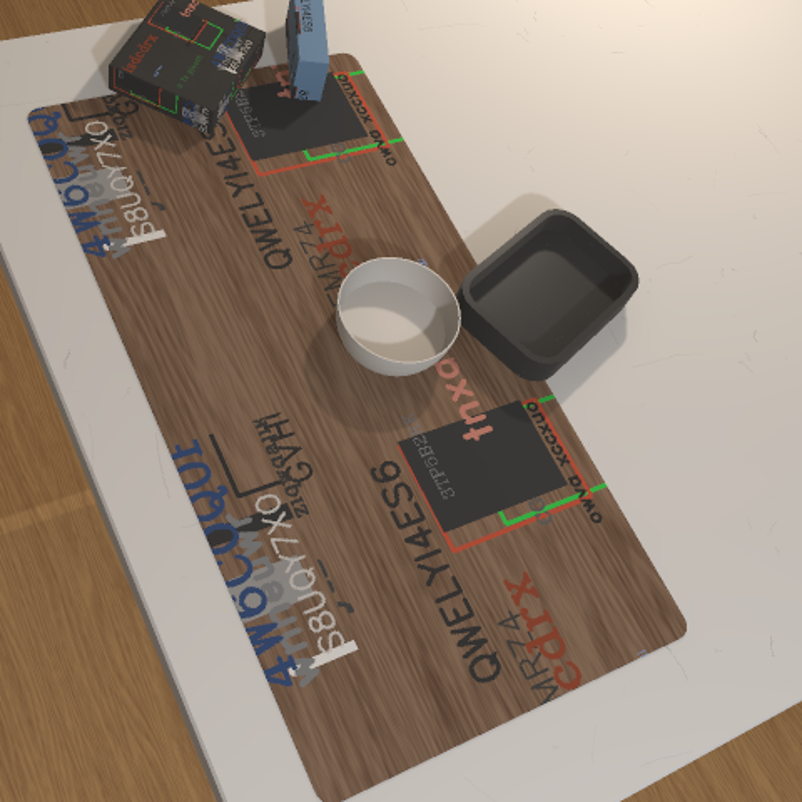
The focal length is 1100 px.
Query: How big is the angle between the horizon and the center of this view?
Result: 58°
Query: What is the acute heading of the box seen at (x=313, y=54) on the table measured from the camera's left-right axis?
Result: 84°
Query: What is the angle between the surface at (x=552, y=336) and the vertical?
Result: 90°
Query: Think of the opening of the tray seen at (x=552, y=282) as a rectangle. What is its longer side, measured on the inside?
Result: 134 mm
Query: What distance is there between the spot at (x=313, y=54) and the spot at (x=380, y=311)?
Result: 238 mm
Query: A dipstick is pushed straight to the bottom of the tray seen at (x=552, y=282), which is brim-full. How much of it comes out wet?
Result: 21 mm
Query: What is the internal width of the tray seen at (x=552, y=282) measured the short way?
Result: 91 mm
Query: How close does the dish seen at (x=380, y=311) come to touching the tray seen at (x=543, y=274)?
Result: 9 mm
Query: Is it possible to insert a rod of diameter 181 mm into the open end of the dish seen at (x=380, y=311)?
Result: nope
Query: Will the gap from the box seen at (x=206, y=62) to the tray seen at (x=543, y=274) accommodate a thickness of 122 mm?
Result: yep
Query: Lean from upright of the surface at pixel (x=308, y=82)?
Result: 0°
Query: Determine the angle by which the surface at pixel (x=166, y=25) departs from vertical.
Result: 90°
